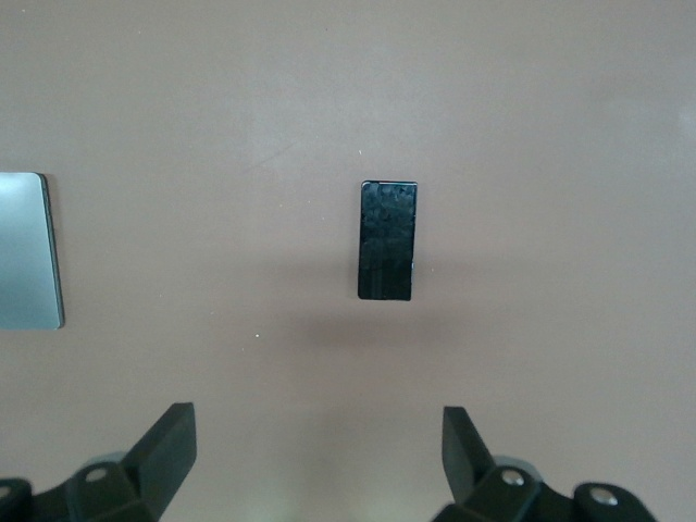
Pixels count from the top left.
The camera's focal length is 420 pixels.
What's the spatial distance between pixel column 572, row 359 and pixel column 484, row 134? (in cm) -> around 33.8 centimeters
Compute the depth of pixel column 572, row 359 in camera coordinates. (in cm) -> around 59.1 centimeters
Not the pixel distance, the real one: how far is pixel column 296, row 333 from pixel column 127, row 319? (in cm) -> around 23.5 centimeters
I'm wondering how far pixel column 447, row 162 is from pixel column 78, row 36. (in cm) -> around 48.7 centimeters
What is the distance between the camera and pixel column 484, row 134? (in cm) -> around 53.7 centimeters
